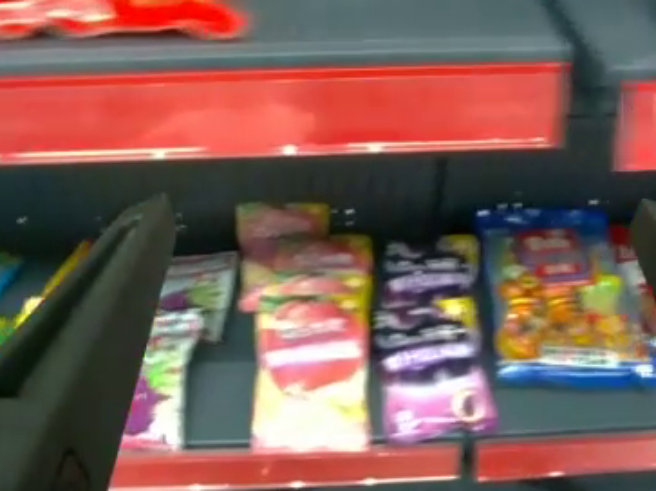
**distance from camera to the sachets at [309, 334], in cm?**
Maybe 62.8 centimeters.

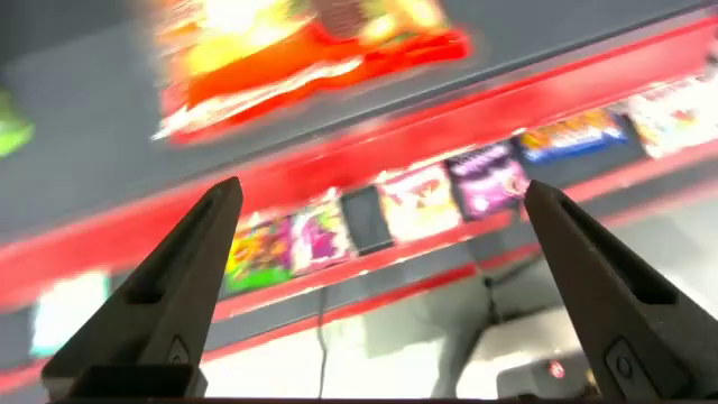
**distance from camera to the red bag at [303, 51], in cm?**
Maybe 19.8 centimeters.

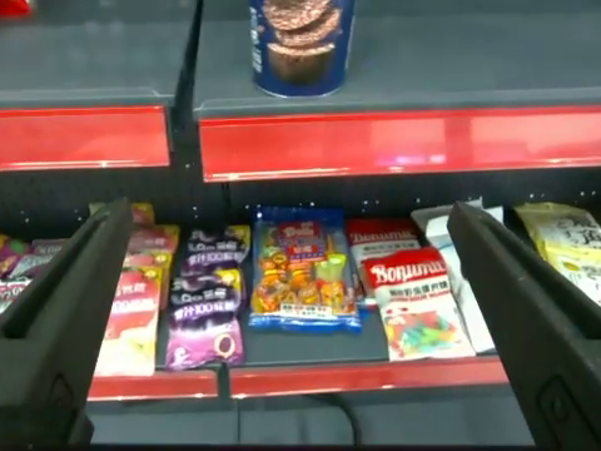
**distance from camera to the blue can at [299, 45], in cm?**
Maybe 24.4 centimeters.

